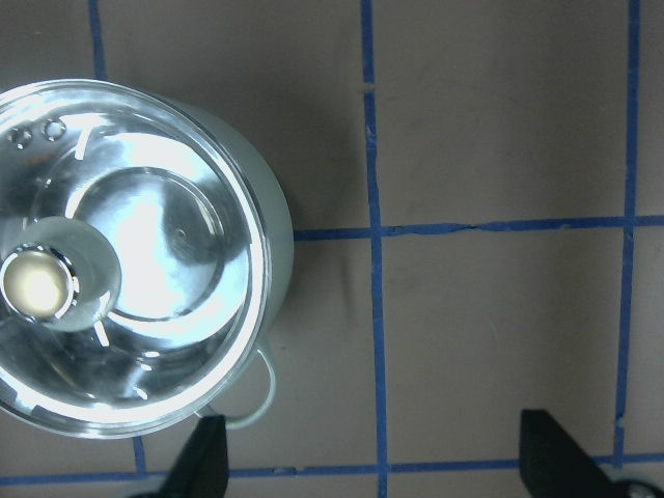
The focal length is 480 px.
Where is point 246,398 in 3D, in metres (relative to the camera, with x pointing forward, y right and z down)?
(0.475, -0.091, 0.152)

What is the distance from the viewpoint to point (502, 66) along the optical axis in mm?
431

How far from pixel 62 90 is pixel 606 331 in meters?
0.500

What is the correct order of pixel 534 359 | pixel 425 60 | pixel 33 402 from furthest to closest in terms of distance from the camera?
1. pixel 534 359
2. pixel 425 60
3. pixel 33 402

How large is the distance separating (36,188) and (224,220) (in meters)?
0.154

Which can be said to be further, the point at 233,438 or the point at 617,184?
the point at 233,438

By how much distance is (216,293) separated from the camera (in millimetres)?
408

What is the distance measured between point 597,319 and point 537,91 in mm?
223

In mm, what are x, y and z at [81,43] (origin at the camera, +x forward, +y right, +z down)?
(430, -231, -183)

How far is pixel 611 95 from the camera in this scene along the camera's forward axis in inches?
17.07

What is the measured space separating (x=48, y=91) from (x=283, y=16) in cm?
20.9

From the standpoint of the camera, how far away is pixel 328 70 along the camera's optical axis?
432 millimetres

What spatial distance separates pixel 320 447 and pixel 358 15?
1.355 feet

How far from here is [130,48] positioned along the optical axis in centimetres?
43.0

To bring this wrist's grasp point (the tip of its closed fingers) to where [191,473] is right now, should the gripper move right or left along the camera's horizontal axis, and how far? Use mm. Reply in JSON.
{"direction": "left", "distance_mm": 45}

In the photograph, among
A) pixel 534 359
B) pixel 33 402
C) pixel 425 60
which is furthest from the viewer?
pixel 534 359

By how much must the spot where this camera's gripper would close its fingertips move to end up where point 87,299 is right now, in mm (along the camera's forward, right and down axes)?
(117, -156, -29)

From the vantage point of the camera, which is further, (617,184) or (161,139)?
(617,184)

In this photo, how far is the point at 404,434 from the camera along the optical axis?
47.9 cm

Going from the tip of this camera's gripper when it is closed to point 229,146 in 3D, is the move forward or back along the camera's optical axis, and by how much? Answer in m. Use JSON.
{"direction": "forward", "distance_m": 0.163}

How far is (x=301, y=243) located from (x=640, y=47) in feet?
1.163

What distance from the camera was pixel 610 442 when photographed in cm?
47.9

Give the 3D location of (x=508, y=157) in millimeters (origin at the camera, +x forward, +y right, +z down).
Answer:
(441, 157, -82)

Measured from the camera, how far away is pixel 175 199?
0.399 m

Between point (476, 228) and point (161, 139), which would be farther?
point (476, 228)

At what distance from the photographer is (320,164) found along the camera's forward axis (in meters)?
0.443

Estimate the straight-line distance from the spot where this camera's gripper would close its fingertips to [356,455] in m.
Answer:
0.356
